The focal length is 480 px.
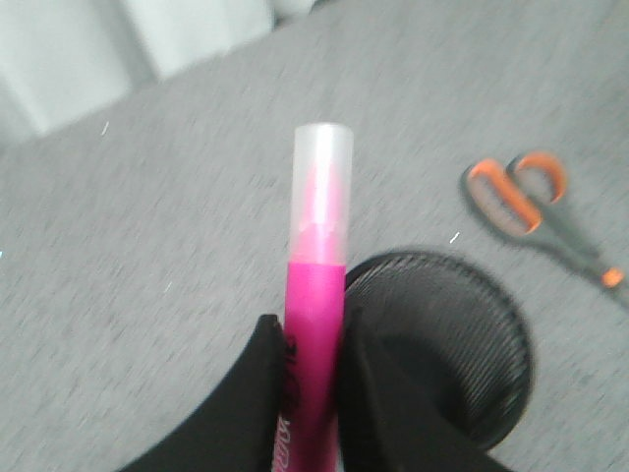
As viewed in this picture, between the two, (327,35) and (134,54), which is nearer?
(134,54)

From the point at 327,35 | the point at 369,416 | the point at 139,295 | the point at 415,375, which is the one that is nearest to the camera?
the point at 369,416

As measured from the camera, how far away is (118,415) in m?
0.281

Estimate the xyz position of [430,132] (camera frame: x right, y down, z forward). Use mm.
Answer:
(97, -71, 408)

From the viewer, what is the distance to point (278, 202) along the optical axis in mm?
370

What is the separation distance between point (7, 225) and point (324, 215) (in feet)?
1.130

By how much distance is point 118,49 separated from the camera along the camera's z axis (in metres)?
0.426

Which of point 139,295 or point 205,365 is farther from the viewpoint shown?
point 139,295

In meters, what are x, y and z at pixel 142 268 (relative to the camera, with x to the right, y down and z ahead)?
(-0.120, 0.037, 0.338)

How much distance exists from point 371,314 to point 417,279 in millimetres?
27

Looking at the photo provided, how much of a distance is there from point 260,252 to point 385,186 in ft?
0.361

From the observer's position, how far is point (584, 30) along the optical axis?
0.475 meters

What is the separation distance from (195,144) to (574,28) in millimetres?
382

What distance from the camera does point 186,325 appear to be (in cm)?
31.2

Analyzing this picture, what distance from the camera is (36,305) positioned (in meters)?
0.324

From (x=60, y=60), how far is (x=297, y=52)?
8.16 inches

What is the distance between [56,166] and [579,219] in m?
0.403

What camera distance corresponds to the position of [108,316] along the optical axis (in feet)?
1.045

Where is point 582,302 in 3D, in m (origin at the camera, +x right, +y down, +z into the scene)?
(0.171, 0.055, 0.313)

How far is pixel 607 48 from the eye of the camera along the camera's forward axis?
1.505 ft

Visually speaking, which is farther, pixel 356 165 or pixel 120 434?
pixel 356 165

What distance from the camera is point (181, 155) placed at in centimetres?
40.0

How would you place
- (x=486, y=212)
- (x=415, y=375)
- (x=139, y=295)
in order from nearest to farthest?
(x=415, y=375), (x=139, y=295), (x=486, y=212)
